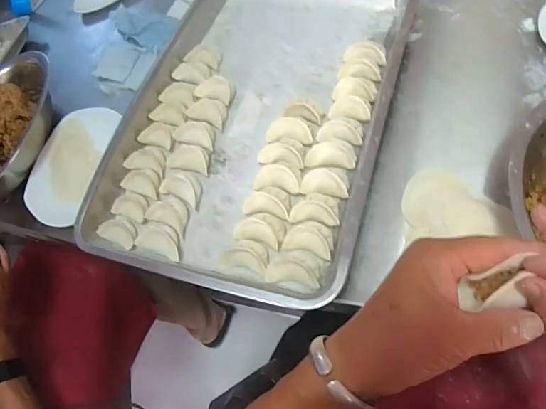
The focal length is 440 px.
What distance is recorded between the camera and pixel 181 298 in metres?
0.87

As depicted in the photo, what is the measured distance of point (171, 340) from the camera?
3.711ft

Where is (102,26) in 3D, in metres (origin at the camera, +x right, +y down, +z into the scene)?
(-0.353, -0.341, 0.762)

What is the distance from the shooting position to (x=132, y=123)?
22.39 inches

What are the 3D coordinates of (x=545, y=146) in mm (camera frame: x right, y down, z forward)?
(288, -69, 404)

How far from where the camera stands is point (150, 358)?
1.12 meters

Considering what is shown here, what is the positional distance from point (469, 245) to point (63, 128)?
2.019 feet

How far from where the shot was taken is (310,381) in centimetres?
22.4

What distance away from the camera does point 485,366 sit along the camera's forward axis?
1.447 ft

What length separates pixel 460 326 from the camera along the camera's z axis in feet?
0.66

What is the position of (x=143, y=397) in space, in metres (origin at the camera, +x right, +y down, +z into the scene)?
(-0.384, 0.501, 1.077)

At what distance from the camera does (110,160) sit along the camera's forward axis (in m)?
0.55

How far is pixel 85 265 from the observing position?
0.63 metres
